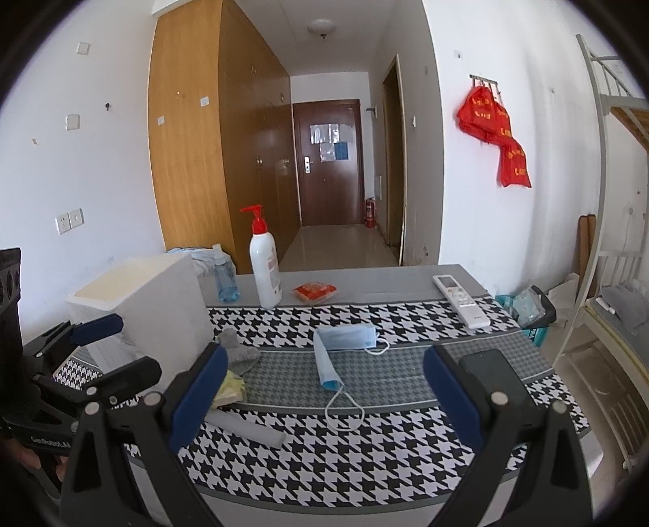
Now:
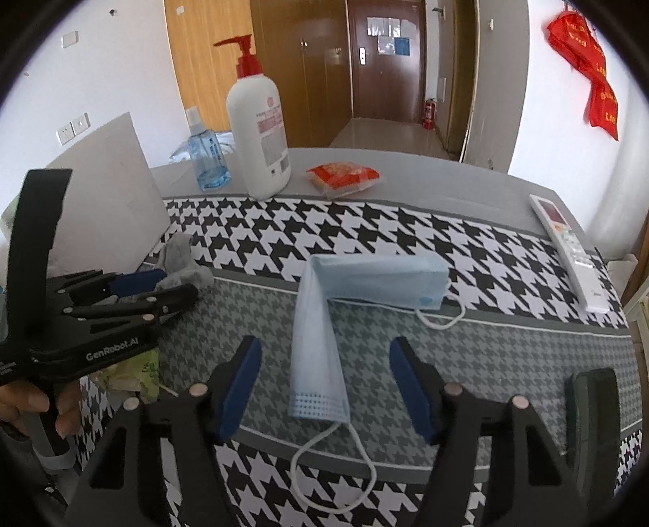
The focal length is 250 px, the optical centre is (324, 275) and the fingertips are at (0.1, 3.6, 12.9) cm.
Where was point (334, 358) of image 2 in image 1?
[334, 370]
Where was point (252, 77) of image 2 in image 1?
[263, 234]
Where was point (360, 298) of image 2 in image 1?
[338, 348]
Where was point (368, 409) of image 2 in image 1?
[352, 388]
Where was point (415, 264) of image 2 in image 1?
[358, 327]
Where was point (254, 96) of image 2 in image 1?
[265, 247]
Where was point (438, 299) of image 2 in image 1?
[374, 342]
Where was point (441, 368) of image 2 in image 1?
[381, 368]
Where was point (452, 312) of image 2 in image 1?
[383, 347]
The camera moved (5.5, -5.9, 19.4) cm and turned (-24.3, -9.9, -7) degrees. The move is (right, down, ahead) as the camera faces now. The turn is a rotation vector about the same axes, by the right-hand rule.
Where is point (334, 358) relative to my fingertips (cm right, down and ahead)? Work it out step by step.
Same point in image 1: (334, 370)
Lens distortion: small
Corrected for the turn = (334, 370) rotated by (24.3, 9.9, 7) degrees = (372, 264)
Parallax in y = 264 - 358 = -94 px
Pixels from centre = 264 - 275 = -11 px
Depth = (focal length * move down - pixels from centre * move ahead) / parallax = (250 * (-5.9) - (-11) * 19.4) / (-94) = (-1475 - (-213.4)) / (-94) = -1261.6 / (-94) = 13.4 cm
Right of the camera ≈ 0.5 cm
Down from the camera ≈ 4.7 cm
Offset = (right, down, depth) - fingertips = (0.5, 4.7, 13.4) - (0.1, 3.6, 12.9) = (0.4, 1.1, 0.5) cm
Would closing now pinch that exact spot? maybe
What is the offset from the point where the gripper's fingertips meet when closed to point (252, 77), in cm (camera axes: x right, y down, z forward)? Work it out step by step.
Same point in image 1: (263, 234)
Lens distortion: too large to triangulate
Estimated depth ≈ 18.3 cm
Right of the camera ≈ -7.3 cm
Down from the camera ≈ -20.0 cm
Offset = (right, down, depth) - fingertips = (-7.3, -20.0, 18.3) - (0.1, 3.6, 12.9) = (-7.4, -23.6, 5.4) cm
Would closing now pinch that exact spot? no
